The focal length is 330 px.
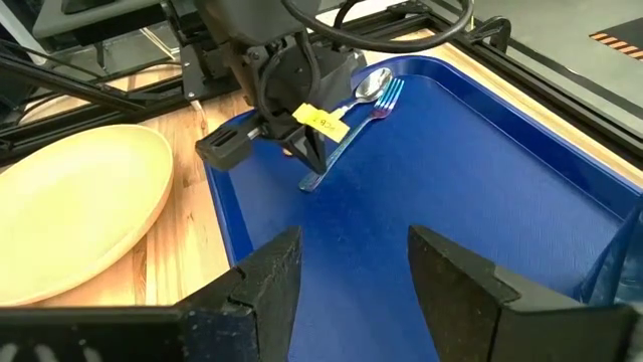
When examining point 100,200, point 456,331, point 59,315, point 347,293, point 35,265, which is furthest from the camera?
point 100,200

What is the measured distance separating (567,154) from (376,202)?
0.635 feet

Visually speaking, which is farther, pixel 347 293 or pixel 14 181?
pixel 14 181

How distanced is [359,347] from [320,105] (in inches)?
7.42

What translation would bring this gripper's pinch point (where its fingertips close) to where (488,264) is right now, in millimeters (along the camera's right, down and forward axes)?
(27, 1, -34)

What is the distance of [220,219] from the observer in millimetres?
321

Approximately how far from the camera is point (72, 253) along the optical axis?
1.136 ft

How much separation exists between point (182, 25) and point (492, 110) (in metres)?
0.414

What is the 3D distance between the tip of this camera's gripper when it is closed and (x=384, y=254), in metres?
0.200

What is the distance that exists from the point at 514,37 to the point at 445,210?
2.255m

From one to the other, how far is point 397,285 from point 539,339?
23.9 centimetres

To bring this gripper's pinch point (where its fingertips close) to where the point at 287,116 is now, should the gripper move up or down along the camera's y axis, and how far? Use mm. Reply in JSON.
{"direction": "up", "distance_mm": 75}

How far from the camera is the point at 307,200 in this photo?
1.151 ft

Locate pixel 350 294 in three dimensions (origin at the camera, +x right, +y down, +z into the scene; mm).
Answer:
(19, 97, 279)

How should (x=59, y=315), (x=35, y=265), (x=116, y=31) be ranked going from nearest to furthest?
(x=59, y=315)
(x=35, y=265)
(x=116, y=31)

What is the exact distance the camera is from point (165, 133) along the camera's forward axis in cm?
46.9

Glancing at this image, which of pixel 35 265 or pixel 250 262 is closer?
pixel 250 262

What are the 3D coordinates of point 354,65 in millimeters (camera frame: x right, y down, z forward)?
(20, -87, 248)

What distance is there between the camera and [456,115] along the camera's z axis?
406 mm

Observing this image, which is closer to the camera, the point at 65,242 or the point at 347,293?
the point at 347,293

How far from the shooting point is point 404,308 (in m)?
0.265

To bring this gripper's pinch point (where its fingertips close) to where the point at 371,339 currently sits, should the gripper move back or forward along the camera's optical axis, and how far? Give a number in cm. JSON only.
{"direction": "forward", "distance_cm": 14.4}

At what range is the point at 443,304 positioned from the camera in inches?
3.16

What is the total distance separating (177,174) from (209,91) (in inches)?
5.90

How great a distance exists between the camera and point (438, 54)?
50.3 cm

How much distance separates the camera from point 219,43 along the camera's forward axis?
0.269 m

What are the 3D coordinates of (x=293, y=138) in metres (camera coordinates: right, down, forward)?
(-0.031, -0.039, 0.300)
